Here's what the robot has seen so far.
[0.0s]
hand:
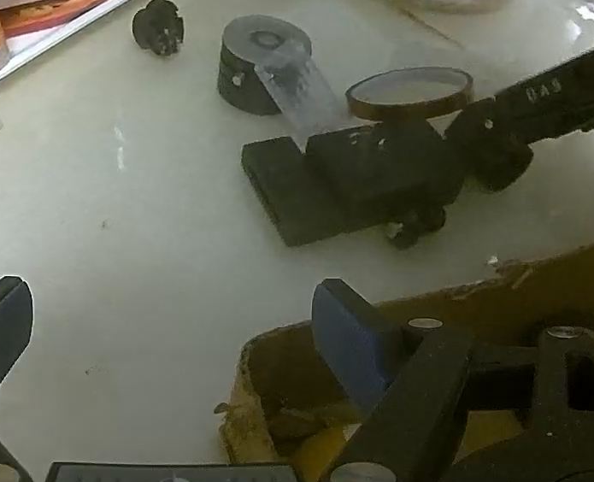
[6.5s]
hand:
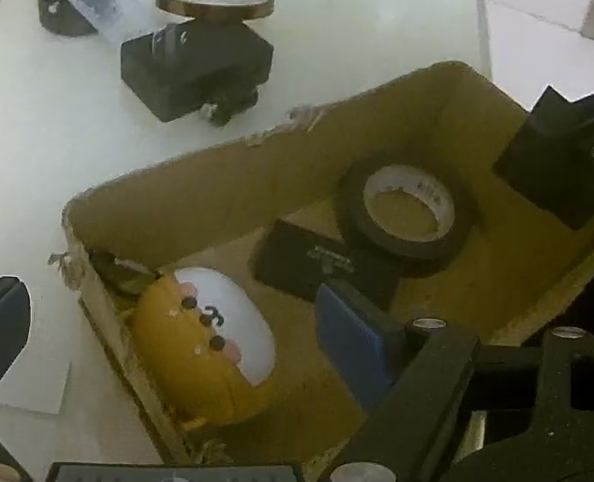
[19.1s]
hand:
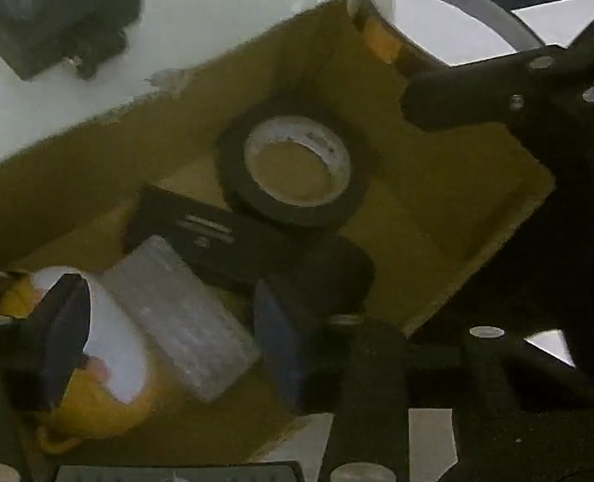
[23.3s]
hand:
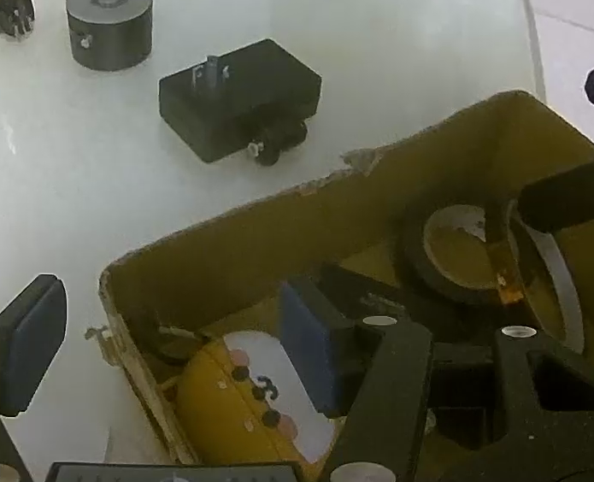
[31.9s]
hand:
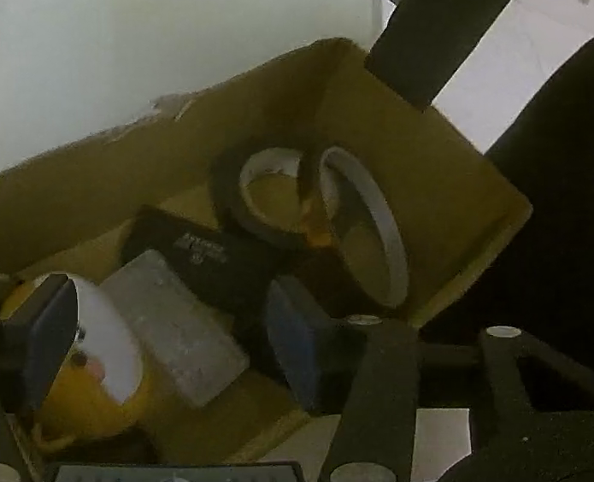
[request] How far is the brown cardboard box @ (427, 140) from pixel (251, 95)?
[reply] That's roughly 8.9 cm.
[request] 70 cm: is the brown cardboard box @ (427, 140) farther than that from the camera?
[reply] No.
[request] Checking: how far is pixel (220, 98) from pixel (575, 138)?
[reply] About 20.1 cm.
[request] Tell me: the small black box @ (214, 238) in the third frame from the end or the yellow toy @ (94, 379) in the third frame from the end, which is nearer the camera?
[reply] I'd say the yellow toy.
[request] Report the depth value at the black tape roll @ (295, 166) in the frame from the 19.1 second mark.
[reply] I'd estimate 31.7 cm.
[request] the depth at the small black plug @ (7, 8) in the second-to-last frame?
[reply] I'd say 38.6 cm.
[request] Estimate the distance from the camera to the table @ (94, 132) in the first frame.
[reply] It's 36.3 cm away.
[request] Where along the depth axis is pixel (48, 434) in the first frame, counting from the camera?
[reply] It's 24.2 cm away.
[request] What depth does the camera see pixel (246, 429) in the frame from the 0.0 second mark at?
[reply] Roughly 19.3 cm.
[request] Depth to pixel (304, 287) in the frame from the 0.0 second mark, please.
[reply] That's 32.2 cm.
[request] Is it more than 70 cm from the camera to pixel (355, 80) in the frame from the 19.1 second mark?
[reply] No.
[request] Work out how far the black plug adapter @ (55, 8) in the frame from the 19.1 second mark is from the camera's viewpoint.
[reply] Approximately 30.5 cm.
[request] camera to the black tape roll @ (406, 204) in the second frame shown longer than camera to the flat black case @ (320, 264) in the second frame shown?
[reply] Yes.
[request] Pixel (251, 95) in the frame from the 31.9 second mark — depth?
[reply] Close to 29.8 cm.
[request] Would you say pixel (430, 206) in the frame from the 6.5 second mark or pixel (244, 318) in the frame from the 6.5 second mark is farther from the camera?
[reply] pixel (430, 206) in the frame from the 6.5 second mark
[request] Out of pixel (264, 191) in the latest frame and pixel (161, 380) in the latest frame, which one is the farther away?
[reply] pixel (264, 191) in the latest frame
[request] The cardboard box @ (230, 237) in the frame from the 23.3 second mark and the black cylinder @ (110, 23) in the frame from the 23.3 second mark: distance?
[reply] Estimated: 20.3 cm.
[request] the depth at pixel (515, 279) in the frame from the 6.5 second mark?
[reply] That's 34.2 cm.
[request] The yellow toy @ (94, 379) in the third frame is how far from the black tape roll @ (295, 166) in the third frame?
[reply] I'd say 15.5 cm.
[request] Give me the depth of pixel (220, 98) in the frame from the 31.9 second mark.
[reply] It's about 28.3 cm away.
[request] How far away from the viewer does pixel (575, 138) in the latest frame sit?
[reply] Approximately 33.4 cm.
